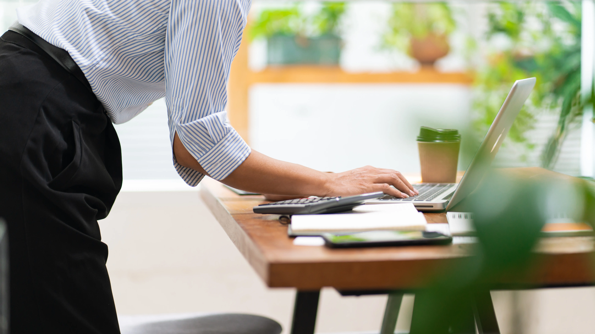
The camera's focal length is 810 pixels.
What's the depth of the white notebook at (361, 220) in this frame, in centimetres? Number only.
107.1
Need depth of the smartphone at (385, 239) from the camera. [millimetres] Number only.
986
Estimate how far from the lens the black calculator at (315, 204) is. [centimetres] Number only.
115.0
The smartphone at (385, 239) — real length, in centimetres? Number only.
15.4
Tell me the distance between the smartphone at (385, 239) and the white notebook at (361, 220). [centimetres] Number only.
9.0
